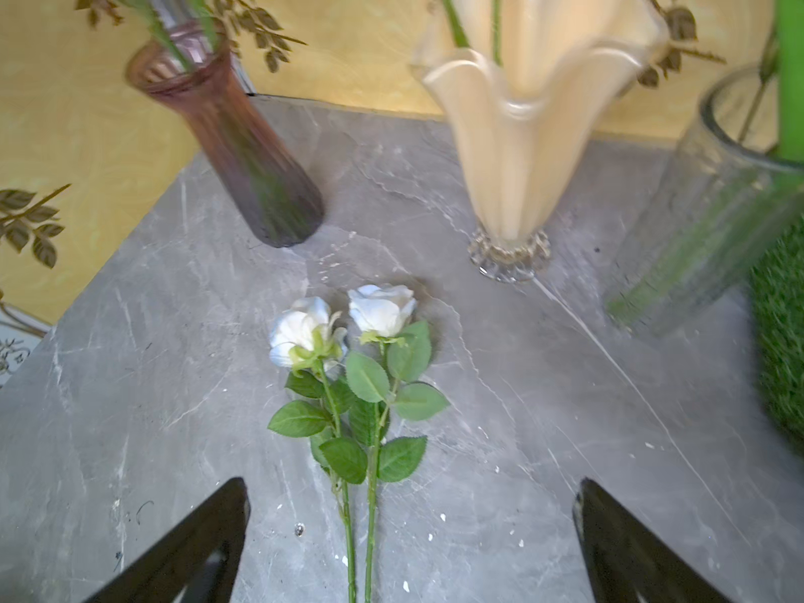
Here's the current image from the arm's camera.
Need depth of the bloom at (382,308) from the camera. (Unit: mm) 324 millimeters
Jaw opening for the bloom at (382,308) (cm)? 6.5 centimeters
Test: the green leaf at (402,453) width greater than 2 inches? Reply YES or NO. NO
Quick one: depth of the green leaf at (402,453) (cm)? 31.8 centimeters
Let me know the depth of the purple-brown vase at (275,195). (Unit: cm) 39.7 centimeters
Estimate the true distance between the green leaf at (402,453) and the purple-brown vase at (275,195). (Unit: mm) 301 millimeters
